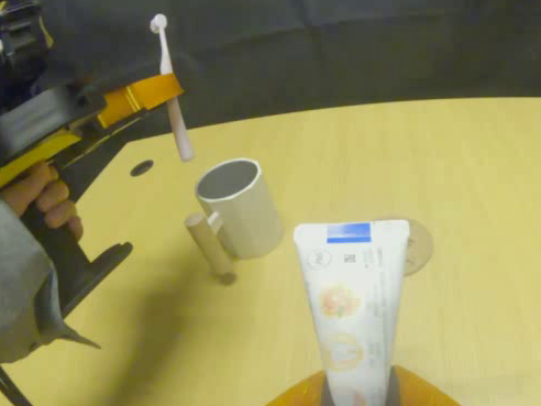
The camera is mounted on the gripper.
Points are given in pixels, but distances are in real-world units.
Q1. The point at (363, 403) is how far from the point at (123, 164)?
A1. Estimated: 77.4 cm.

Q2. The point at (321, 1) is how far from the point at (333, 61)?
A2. Estimated: 15.6 cm.

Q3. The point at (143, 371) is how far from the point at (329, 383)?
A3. Estimated: 29.3 cm.

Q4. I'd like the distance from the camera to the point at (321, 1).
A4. The point at (321, 1) sits about 62.1 cm away.

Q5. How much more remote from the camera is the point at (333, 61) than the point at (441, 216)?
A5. 32.1 cm.

